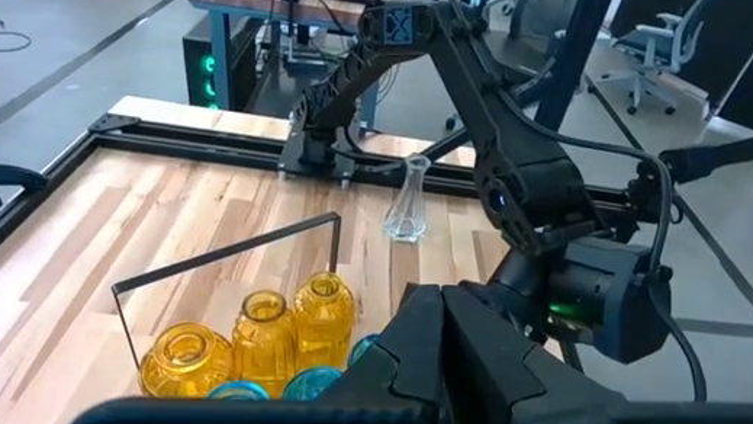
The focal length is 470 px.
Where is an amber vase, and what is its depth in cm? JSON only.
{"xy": [264, 328], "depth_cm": 38.8}
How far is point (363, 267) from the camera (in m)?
0.668
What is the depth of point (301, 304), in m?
0.435
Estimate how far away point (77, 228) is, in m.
0.633
